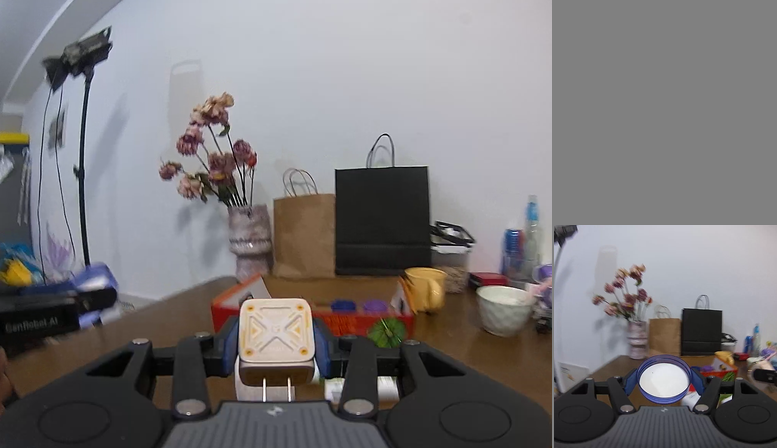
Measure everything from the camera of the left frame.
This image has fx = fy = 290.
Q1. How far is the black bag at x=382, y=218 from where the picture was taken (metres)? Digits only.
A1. 0.685

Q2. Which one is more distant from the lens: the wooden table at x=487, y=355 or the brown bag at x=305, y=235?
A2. brown bag

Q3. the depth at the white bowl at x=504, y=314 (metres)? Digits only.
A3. 0.343

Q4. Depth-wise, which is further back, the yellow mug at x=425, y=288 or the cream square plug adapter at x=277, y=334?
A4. yellow mug

